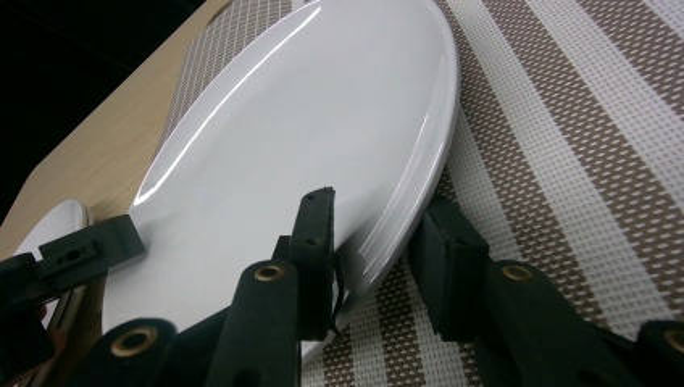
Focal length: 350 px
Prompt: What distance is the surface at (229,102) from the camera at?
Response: 0.222 m

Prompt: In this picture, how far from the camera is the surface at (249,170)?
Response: 0.183 m

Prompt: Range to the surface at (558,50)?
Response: 0.113 m

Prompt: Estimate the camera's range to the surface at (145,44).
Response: 1.785 m

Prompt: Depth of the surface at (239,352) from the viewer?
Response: 0.049 m

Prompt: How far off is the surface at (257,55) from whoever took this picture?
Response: 0.215 m

